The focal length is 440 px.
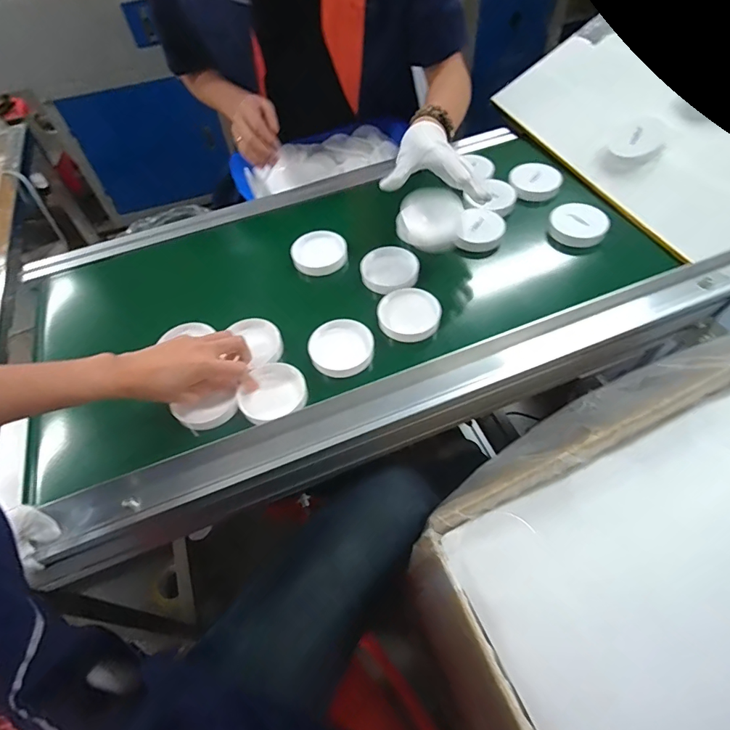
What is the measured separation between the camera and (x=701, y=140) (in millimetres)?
628

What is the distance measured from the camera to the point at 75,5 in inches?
52.60

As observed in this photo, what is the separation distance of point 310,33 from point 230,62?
0.15 metres

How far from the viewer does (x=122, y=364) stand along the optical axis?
467mm

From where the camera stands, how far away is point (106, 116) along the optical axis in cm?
156.8

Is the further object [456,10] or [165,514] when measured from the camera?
[456,10]

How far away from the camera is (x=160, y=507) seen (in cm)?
45.0

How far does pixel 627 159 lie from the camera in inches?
26.81

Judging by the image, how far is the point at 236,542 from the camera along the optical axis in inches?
46.05

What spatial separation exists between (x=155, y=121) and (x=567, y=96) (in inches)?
58.02

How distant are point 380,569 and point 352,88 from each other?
2.727ft

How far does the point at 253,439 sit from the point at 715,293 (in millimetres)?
602

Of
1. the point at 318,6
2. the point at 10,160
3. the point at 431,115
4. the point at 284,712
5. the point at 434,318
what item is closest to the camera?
the point at 284,712

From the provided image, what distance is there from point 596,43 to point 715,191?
0.39m

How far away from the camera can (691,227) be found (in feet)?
2.00

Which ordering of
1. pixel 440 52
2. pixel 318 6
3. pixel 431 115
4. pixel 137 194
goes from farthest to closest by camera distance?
pixel 137 194 > pixel 440 52 > pixel 318 6 > pixel 431 115

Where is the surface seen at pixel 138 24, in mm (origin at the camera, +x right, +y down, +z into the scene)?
(-701, -1053, 1358)

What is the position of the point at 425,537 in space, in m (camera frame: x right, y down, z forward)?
(0.057, 0.163, 0.415)

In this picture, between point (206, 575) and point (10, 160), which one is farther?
point (206, 575)

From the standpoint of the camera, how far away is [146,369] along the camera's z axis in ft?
1.55

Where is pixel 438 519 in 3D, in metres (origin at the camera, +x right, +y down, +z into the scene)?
(0.071, 0.149, 0.423)

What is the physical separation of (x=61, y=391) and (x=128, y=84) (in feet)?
5.15

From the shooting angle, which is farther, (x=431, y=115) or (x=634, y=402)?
(x=431, y=115)
